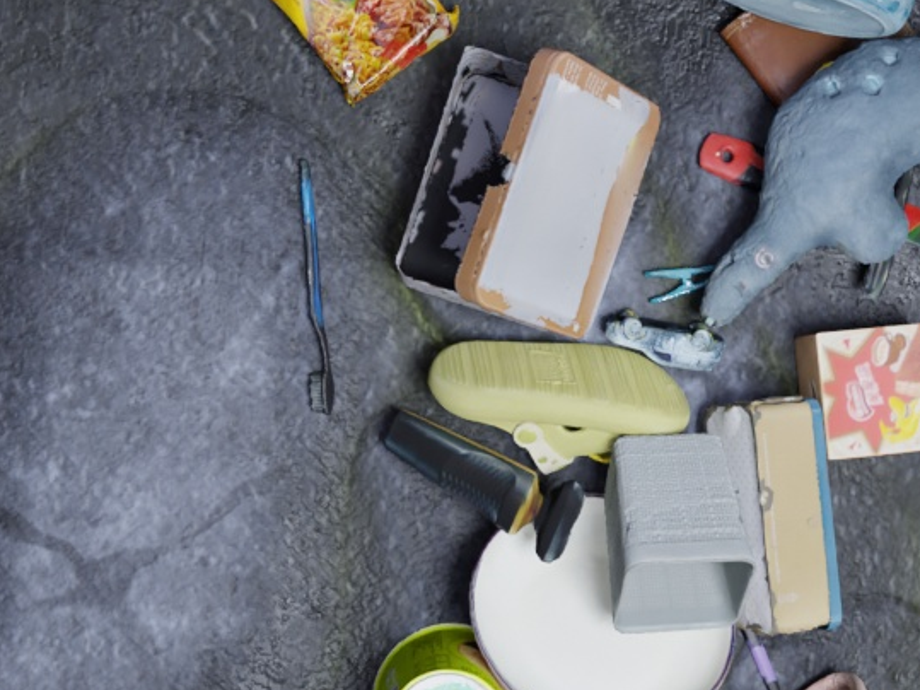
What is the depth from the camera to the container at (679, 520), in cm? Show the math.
Edges: (679, 434), (679, 630)
True size across the line of sight ≈ 13.7 cm
Apparent size = 630 − 434 = 196 px
Focal length ≈ 1570 px
Distance from the camera = focal length × true size / apparent size = 1570 × 13.7 / 196 = 109.7 cm
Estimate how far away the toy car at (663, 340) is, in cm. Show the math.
Edges: (603, 329), (723, 354)
True size across the line of sight ≈ 9.1 cm
Apparent size = √((723 − 603)² + (354 − 329)²) = 123 px
Distance from the camera = focal length × true size / apparent size = 1570 × 9.1 / 123 = 116.2 cm
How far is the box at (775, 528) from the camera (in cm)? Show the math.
Edges: (760, 400), (793, 633)
True size across the line of sight ≈ 17.1 cm
Apparent size = √((793 − 760)² + (633 − 400)²) = 235 px
Distance from the camera = focal length × true size / apparent size = 1570 × 17.1 / 235 = 114.2 cm
